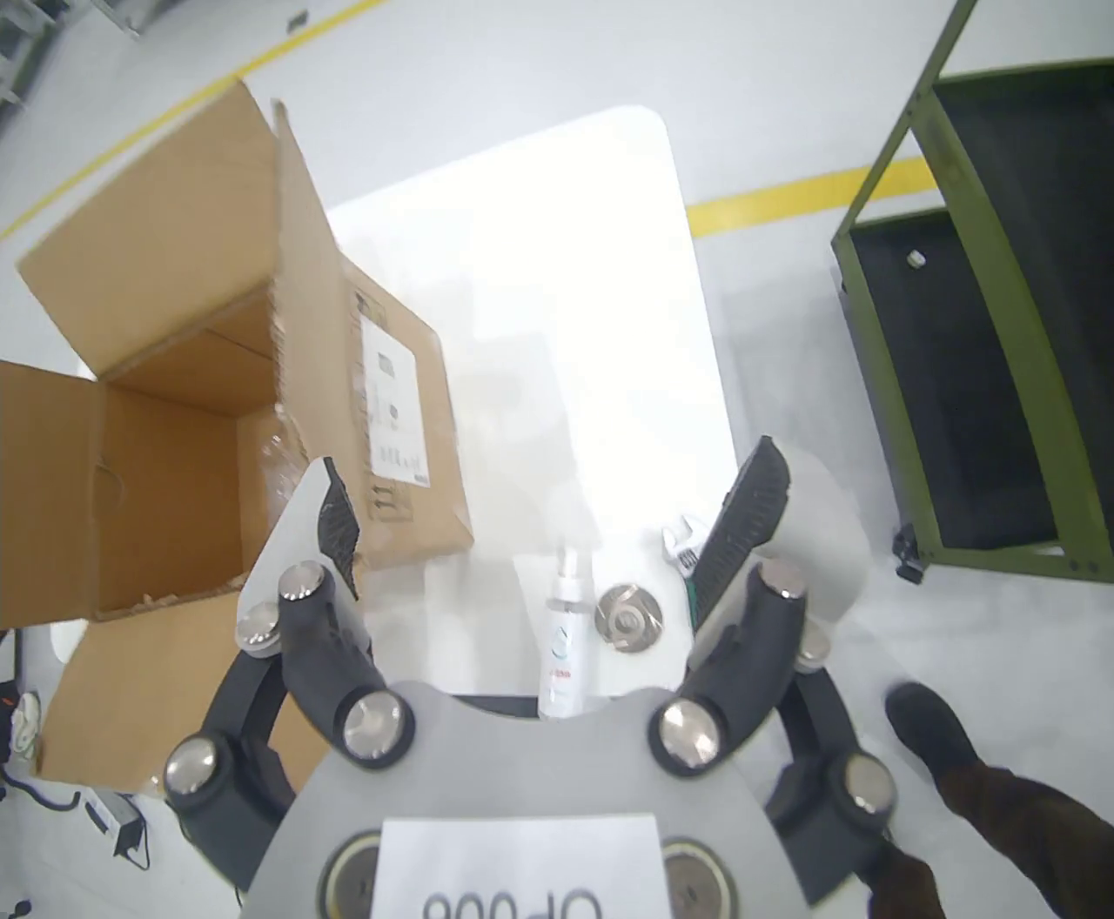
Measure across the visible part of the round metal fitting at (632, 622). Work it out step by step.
Actual span ≈ 5.6 cm
Endpoints: (603, 593), (653, 643)
Span in pixels = √((653 - 603)² + (643 - 593)²) = 71 px
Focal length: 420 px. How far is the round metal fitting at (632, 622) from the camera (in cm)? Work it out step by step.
Depth = focal length · actual span / span in pixels = 420 · 5.6 / 71 = 33.1 cm
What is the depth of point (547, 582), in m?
0.38
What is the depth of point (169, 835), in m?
1.14
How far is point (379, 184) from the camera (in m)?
1.38
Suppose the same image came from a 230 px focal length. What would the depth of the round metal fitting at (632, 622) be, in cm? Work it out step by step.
Depth = focal length · actual span / span in pixels = 230 · 5.6 / 71 = 18.1 cm
